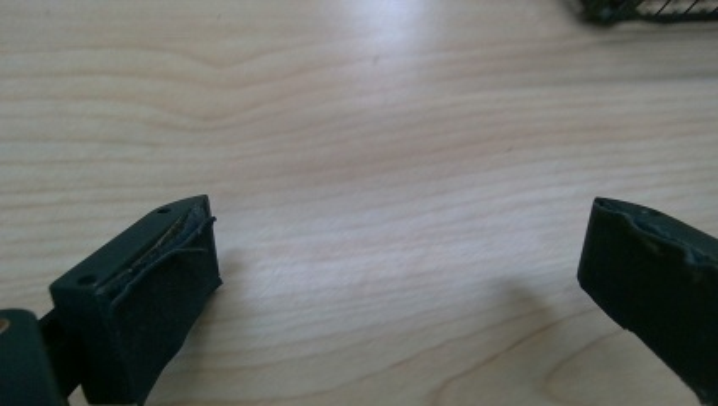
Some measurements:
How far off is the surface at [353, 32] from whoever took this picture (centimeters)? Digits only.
15.1
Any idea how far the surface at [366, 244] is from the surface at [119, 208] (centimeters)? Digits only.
7.5
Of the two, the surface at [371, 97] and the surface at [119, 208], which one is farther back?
surface at [371, 97]
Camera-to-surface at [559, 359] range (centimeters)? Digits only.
9.7
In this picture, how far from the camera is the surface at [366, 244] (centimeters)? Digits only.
10.9
